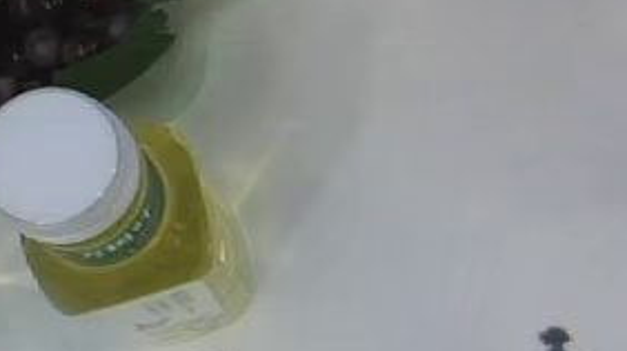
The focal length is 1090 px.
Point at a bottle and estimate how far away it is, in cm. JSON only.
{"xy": [114, 214], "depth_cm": 30.4}
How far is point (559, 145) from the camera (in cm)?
50.4
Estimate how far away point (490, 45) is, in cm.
51.8
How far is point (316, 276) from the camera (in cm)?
48.8
